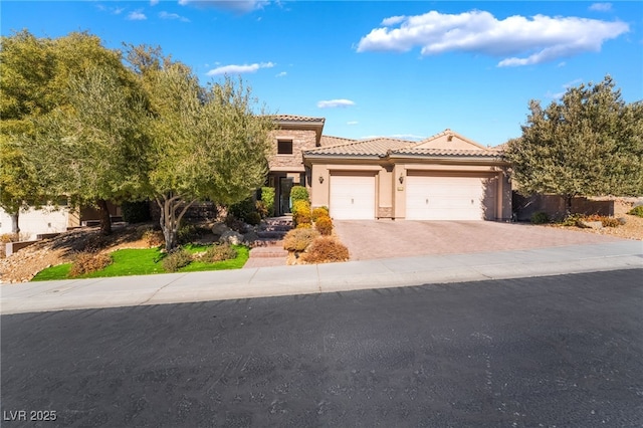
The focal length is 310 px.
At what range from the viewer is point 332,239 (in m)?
11.8

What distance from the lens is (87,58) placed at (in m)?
11.9

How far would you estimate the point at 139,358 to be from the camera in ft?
14.5

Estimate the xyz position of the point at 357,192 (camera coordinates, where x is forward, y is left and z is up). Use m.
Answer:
(18.56, -2.13, 1.29)

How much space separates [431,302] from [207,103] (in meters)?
9.36

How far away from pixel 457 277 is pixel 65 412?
7.82 m

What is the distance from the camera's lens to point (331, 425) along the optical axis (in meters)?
2.91

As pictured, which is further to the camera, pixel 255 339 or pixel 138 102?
pixel 138 102

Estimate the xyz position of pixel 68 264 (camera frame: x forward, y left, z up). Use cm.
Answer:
(1171, 951, -191)

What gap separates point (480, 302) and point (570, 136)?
42.4 ft

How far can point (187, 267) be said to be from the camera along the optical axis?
1048cm

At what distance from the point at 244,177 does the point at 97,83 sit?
17.5ft

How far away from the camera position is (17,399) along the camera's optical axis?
361cm

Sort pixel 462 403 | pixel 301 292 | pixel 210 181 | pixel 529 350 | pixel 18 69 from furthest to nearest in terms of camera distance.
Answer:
pixel 18 69 > pixel 210 181 > pixel 301 292 > pixel 529 350 > pixel 462 403

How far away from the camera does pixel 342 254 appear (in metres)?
10.4

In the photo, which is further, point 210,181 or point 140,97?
point 140,97

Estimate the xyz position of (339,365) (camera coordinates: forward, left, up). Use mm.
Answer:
(3986, -225, -1937)

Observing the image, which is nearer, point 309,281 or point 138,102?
point 309,281

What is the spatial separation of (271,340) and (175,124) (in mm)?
8138

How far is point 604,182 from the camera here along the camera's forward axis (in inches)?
547

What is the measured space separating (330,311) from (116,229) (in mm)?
14692

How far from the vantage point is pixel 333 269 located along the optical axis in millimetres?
9102

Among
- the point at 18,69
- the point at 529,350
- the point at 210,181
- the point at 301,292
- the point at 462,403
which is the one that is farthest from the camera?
the point at 18,69
